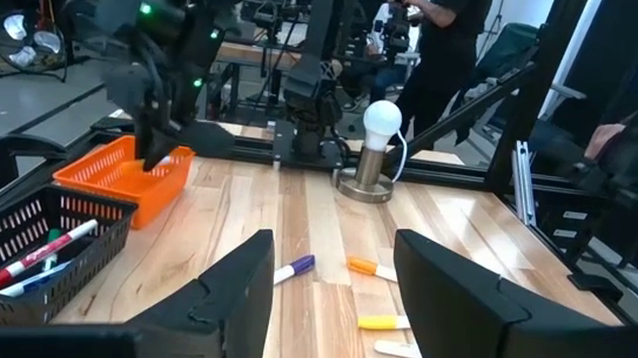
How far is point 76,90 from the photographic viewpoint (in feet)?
11.03

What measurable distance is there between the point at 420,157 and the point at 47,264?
65.9cm

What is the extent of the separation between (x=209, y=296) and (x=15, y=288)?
13.70 inches

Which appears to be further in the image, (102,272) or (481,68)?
(481,68)

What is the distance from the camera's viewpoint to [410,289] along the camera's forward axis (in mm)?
95

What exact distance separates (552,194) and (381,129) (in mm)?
385

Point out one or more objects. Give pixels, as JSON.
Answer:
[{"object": "person", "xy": [459, 27]}]

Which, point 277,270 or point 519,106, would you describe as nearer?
point 277,270

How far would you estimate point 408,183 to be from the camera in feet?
2.30

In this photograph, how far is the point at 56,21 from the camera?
344.6 centimetres

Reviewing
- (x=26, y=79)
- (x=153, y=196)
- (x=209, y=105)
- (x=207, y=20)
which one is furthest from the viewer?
(x=26, y=79)

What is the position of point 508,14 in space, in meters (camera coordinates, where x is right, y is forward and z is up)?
(1.779, 3.653, 1.551)

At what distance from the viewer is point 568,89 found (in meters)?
2.51

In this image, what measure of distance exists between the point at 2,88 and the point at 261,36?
2.70 metres

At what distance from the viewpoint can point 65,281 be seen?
31.2 cm

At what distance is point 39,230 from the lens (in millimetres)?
393

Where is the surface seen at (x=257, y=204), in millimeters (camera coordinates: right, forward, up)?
(-89, 546, -37)

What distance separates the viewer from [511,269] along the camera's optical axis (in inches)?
20.07
